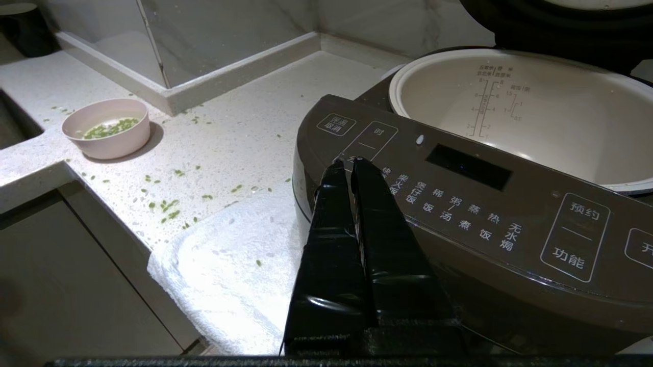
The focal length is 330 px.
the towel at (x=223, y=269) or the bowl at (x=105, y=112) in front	the towel
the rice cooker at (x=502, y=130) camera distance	41.0 cm
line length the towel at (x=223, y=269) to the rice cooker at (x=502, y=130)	37.3 cm
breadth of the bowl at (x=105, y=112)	12.1 cm
